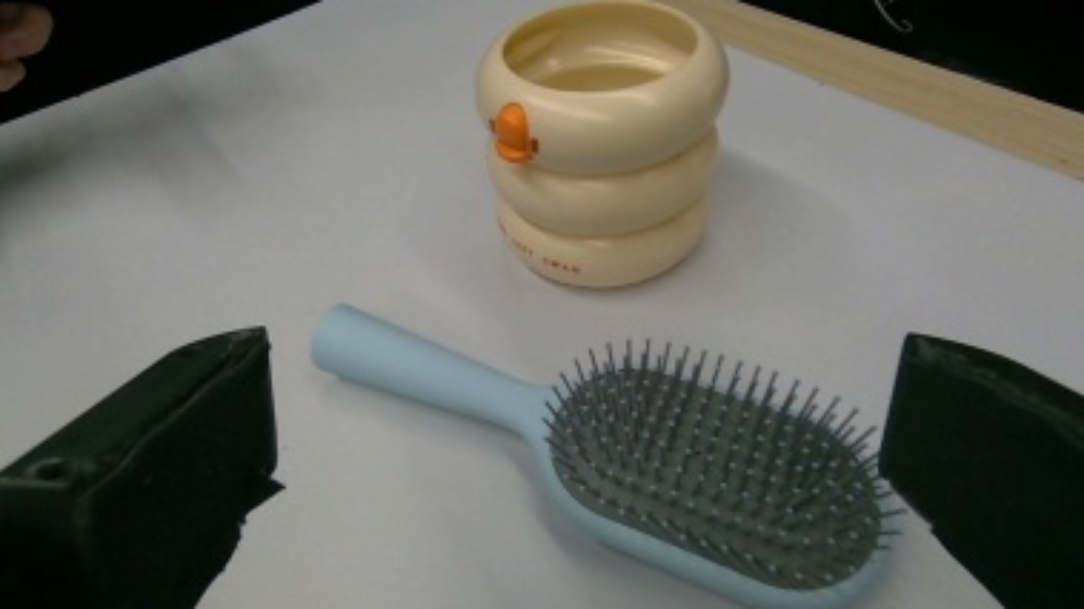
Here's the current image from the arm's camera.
[INFO] the handle @ (364, 350) physical width (centimetres): 2
[INFO] proximity winner the hairbrush vs the handle @ (364, 350): hairbrush
